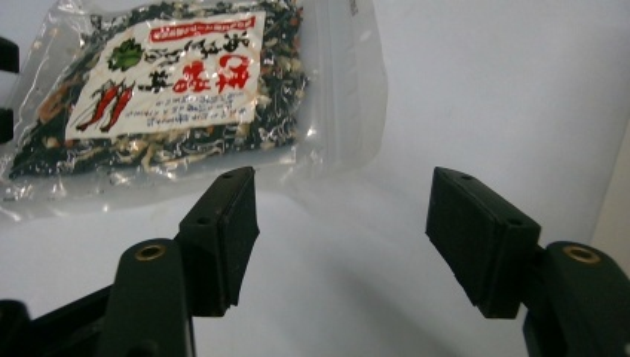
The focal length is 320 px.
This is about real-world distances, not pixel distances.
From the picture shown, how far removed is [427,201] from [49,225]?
205 mm

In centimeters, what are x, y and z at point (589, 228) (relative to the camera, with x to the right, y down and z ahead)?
(11.9, 2.2, 13.9)

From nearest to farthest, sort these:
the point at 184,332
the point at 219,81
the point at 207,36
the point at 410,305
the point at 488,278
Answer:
the point at 184,332 < the point at 488,278 < the point at 410,305 < the point at 219,81 < the point at 207,36

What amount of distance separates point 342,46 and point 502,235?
0.184 m

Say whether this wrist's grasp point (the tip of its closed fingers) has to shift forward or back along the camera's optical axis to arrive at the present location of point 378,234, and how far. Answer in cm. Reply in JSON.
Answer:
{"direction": "forward", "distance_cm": 3.9}

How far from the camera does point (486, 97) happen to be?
18.2 cm

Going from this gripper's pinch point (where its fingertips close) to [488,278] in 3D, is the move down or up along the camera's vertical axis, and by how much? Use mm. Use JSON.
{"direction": "down", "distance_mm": 17}

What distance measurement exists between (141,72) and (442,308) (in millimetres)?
222

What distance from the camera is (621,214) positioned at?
138 millimetres

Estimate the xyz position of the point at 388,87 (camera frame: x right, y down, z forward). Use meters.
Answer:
(0.045, -0.055, 0.197)

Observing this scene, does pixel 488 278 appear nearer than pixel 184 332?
No

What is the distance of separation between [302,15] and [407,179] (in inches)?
6.28

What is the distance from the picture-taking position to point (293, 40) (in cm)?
22.0

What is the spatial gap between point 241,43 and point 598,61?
214mm

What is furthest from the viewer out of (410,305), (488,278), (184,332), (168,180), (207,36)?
(207,36)

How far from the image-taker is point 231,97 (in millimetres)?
191

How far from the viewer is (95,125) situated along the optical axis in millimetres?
195

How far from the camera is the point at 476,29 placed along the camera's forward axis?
0.693 feet

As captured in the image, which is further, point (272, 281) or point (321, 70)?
point (321, 70)

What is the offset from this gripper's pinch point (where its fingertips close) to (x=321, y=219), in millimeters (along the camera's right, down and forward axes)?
(-5, 14, 47)

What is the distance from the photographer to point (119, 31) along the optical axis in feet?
0.784

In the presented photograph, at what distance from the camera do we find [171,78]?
8.04 inches

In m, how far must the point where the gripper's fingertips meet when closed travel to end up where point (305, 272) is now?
0.052

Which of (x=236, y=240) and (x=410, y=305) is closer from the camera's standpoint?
(x=236, y=240)

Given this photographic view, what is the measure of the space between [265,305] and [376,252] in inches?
2.17

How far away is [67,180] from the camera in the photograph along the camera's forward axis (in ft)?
0.602

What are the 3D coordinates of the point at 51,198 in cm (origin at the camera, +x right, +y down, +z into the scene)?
(-15.6, 1.2, 19.0)
